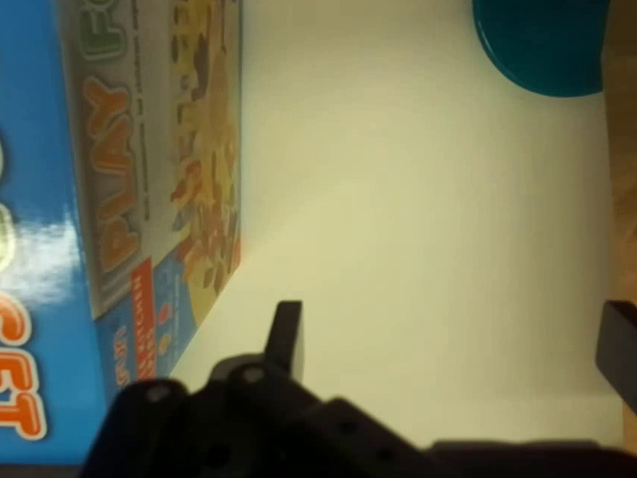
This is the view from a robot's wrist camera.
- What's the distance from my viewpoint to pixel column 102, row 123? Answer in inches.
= 6.5
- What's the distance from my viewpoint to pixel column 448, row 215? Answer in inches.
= 12.4
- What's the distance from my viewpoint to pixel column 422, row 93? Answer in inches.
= 11.4
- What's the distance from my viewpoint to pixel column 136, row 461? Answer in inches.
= 3.6
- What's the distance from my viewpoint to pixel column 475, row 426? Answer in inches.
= 14.8
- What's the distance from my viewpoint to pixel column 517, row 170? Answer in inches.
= 11.8
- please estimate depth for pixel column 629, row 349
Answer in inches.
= 5.4
